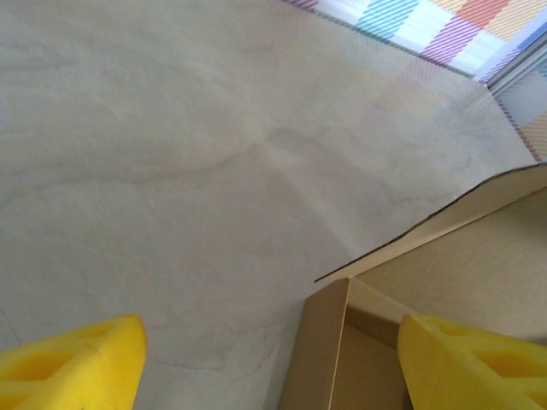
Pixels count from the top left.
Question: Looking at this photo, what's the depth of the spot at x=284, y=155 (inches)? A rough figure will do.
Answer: About 13 inches from the camera.

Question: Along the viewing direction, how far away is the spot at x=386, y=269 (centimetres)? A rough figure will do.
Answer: That's 21 centimetres.

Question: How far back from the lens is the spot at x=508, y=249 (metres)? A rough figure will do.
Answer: Roughly 0.17 metres from the viewpoint.

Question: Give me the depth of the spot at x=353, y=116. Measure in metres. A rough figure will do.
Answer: Maybe 0.43 metres.

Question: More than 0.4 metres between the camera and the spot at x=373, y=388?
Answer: No

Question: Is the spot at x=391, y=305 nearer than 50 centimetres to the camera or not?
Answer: Yes

